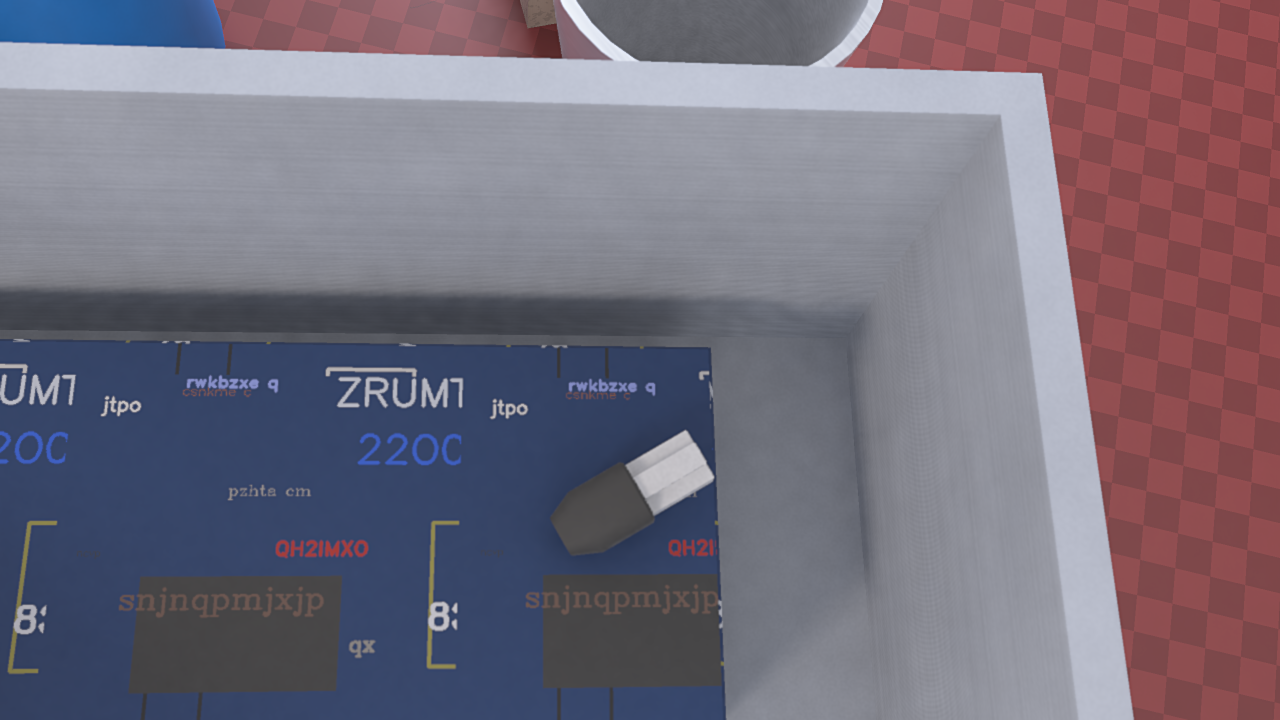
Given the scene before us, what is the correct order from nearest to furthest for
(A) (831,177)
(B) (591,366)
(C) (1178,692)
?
(A) (831,177), (B) (591,366), (C) (1178,692)

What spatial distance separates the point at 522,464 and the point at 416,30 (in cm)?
14.6

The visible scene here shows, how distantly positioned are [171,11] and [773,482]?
0.608ft

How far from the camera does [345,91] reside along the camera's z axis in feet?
0.747

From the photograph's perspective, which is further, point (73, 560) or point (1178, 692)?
point (1178, 692)

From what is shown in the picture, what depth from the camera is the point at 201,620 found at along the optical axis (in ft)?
0.888

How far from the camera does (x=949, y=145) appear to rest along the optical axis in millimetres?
249

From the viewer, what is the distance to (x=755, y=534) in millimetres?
328

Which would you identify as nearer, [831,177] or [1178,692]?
[831,177]

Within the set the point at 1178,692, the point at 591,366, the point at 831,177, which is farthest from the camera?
the point at 1178,692

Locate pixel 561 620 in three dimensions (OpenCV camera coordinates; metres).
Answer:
(-0.016, 0.055, 0.277)

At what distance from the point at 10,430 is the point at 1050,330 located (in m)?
0.212

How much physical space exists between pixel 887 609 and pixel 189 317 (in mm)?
182

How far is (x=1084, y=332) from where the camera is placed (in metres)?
0.359

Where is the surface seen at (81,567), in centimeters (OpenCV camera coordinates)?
(-11.5, 4.3, 27.2)

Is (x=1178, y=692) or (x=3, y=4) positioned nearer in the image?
(x=3, y=4)

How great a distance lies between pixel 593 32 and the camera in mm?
272

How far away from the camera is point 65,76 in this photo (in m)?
0.224

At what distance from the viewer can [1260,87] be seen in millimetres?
390

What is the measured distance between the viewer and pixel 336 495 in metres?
0.282

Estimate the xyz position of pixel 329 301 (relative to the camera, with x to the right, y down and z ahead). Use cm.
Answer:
(-7.4, -1.4, 31.5)

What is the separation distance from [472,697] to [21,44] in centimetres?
14.9

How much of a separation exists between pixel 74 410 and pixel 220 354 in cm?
3.2
